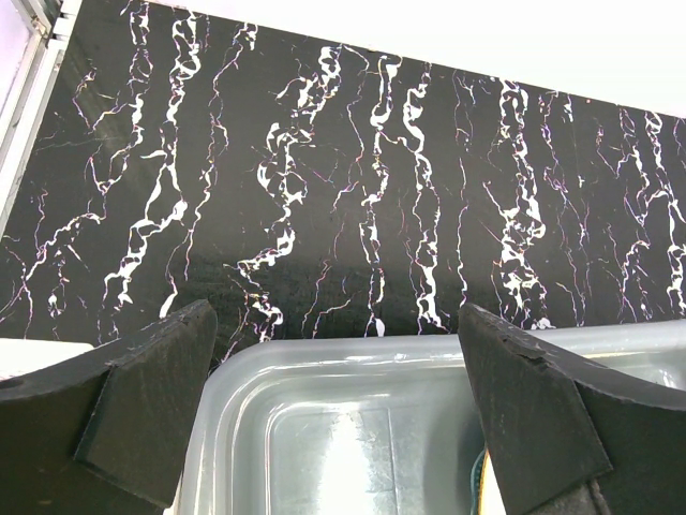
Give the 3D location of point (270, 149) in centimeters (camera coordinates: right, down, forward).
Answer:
(-7.8, -11.7, 43.9)

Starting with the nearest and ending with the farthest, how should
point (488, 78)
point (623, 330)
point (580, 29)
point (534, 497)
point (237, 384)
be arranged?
1. point (534, 497)
2. point (237, 384)
3. point (623, 330)
4. point (580, 29)
5. point (488, 78)

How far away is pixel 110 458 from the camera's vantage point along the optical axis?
81mm

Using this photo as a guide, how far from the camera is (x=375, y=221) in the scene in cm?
43.9

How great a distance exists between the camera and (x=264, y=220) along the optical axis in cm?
41.5

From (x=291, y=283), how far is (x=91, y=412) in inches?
12.88

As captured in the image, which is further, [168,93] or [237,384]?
[168,93]

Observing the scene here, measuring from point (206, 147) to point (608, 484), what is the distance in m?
0.429

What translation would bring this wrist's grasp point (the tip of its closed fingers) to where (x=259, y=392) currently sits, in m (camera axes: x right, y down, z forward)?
(-0.045, 0.053, 0.081)

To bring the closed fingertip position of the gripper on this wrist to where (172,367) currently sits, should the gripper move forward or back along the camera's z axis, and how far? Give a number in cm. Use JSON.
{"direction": "back", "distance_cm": 3.9}

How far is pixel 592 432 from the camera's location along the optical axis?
7.3cm

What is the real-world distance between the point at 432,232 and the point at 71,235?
0.349 metres

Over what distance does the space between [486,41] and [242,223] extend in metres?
0.354

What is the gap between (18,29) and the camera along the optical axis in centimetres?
43.0

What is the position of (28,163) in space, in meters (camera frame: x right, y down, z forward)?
(-0.294, -0.091, 0.384)

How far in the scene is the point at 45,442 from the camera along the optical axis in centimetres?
6.3

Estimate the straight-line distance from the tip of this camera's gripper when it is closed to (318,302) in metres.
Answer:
0.255

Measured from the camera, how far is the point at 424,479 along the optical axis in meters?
0.372

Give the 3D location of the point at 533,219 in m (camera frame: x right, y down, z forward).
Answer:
(0.218, -0.048, 0.480)

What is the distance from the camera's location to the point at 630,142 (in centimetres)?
54.8

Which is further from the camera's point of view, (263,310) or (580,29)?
(580,29)

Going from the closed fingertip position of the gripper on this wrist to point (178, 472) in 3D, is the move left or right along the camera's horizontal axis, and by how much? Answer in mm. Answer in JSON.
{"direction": "left", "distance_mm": 45}

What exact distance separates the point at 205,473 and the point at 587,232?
18.80 inches

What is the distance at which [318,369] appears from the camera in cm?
24.2

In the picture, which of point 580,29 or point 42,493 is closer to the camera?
point 42,493

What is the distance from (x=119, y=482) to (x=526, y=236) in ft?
1.535

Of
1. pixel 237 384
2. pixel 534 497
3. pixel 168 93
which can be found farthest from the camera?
pixel 168 93
